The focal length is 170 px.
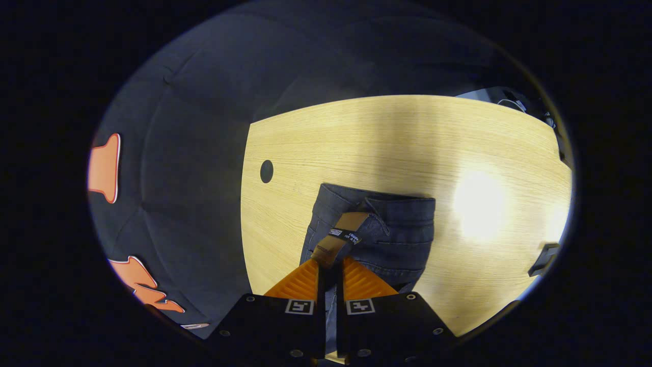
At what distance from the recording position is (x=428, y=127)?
0.524 ft

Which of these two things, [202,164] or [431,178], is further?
[202,164]

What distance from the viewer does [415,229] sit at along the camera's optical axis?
160 millimetres

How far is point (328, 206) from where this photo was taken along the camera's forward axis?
0.787ft

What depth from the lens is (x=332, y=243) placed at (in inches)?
5.05

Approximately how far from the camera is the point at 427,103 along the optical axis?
155 mm

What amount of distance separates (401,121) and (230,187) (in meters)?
0.425

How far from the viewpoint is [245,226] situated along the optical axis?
0.420 metres

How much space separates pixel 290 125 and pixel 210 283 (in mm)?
579

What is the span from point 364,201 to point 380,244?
0.209 feet

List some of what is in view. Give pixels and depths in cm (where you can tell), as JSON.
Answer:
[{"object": "tan paper tag", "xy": [343, 232]}, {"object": "table", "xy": [367, 142], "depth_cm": 21.1}, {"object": "jeans", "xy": [387, 229], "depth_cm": 17.3}]

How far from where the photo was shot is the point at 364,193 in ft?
0.689

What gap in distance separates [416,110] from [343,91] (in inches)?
17.77

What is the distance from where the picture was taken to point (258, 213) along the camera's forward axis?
1.210ft

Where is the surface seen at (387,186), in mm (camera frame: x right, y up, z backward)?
(77, 1, -195)

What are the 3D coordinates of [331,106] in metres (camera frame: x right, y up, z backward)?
(0.008, 0.155, -0.246)

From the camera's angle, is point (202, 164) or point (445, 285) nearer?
point (445, 285)

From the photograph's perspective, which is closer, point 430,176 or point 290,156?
point 430,176
